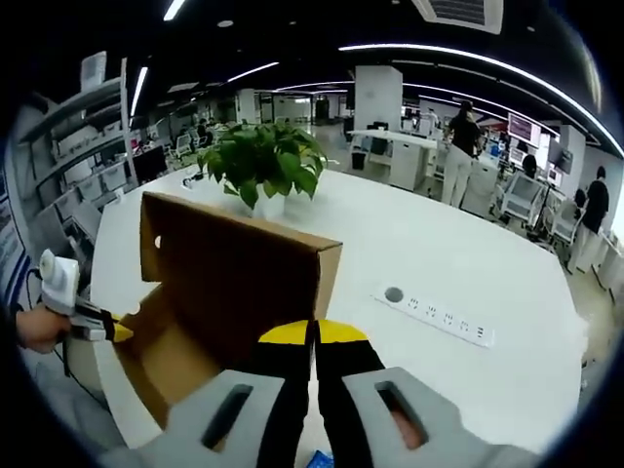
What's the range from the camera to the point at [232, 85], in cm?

480.0

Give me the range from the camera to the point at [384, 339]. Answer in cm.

29.7

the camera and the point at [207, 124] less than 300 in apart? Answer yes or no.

Yes.

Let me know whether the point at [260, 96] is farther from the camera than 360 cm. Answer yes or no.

Yes.

